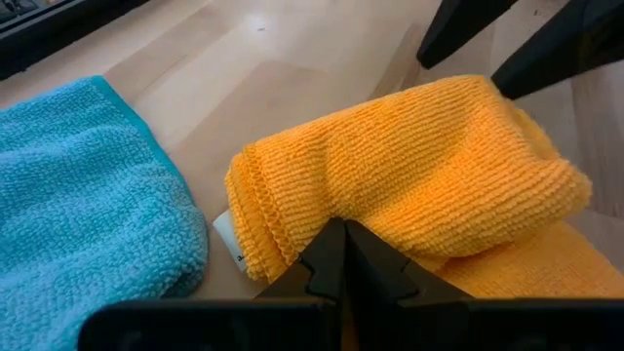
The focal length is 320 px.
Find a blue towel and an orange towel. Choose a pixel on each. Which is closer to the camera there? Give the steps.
Blue towel: pixel (84, 195), depth ≈ 13.0 cm
Orange towel: pixel (409, 167), depth ≈ 10.6 cm
Depths: 10.6 < 13.0
Closer to the camera: orange towel
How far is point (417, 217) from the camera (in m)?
0.098
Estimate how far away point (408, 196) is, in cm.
10.4
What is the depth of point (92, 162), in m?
0.138
